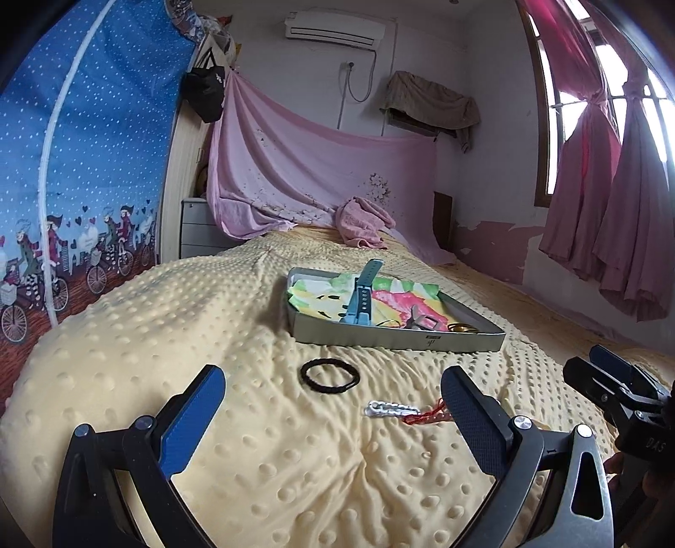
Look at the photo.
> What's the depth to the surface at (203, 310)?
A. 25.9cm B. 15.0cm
A
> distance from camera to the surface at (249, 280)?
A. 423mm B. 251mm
A
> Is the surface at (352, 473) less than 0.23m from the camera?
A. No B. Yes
B
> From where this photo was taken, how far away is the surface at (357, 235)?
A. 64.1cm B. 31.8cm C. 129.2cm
C
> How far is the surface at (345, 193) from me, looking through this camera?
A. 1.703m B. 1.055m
A
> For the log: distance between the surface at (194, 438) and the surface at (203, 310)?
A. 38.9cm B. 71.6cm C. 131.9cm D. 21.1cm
D
